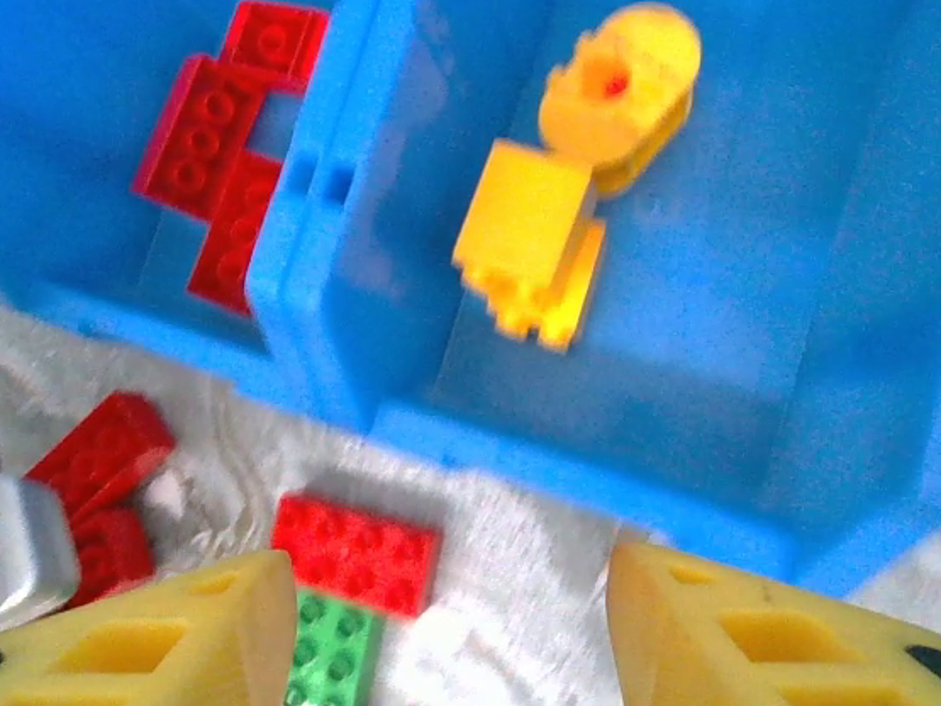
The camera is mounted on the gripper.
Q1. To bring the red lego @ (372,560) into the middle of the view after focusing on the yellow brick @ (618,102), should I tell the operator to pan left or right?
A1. left

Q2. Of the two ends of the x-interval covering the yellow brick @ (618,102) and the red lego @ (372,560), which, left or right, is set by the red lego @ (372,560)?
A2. left

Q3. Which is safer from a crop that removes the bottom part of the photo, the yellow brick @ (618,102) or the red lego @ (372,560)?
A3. the yellow brick

